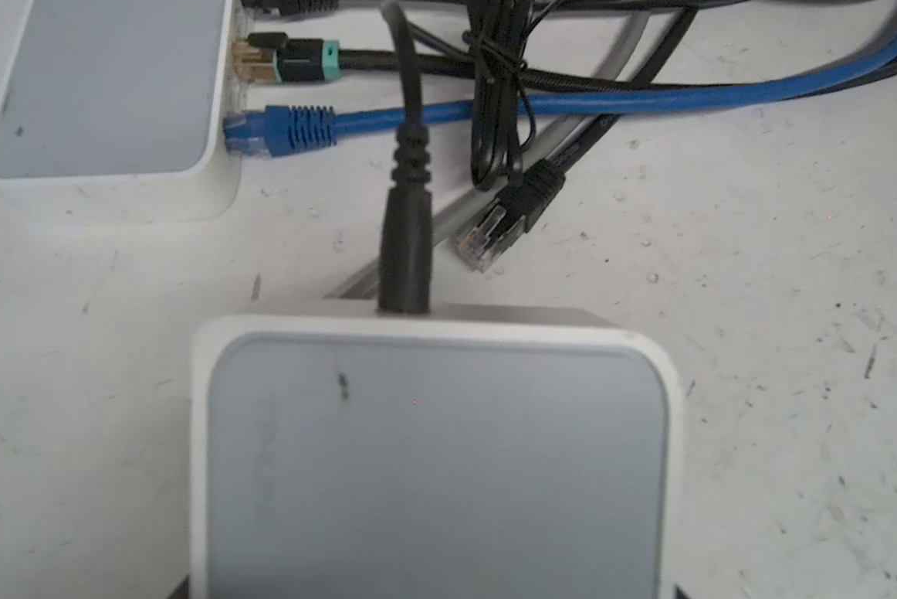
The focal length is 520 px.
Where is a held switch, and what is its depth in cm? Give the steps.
Location: (432, 518)
Opposite edges: (190, 526), (681, 529)
Size in the image = sqrt((681 - 190)^2 + (529 - 526)^2) = 491 px
True size ≈ 6.5 cm
Depth = focal length * true size / size in the image = 520 * 6.5 / 491 = 6.9 cm
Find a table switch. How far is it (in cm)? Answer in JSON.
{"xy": [108, 60], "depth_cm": 16.8}
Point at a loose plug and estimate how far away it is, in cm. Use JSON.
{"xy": [485, 235], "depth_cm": 16.0}
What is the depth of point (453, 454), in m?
0.068
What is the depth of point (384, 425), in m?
0.068
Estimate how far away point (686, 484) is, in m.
0.144
